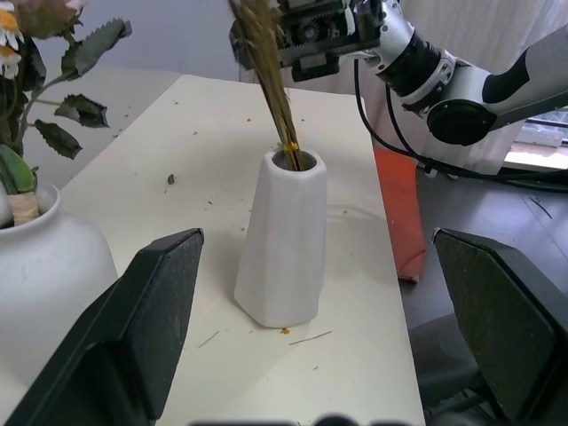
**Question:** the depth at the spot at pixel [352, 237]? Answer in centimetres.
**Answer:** ~37.7 cm

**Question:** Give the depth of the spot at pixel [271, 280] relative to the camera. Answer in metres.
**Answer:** ~0.252 m

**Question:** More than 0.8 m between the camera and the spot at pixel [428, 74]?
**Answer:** nope

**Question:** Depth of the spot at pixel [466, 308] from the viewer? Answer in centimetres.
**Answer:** ~8.7 cm

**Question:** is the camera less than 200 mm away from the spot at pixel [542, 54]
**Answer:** nope

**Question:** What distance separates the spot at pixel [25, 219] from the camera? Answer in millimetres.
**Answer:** ~183 mm

